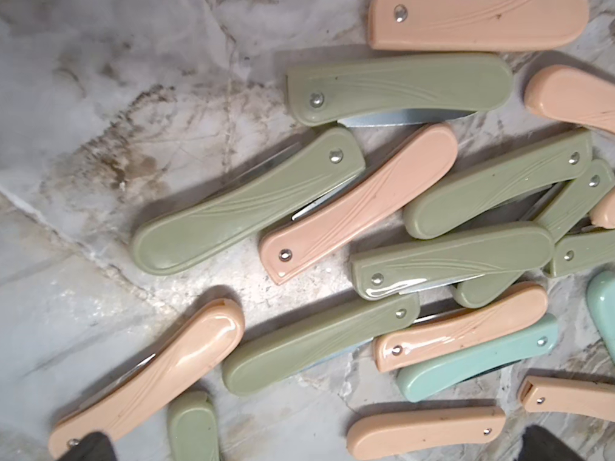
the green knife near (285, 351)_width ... 21 millimeters.
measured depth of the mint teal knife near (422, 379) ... 214 millimeters.
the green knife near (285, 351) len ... 96 millimeters.
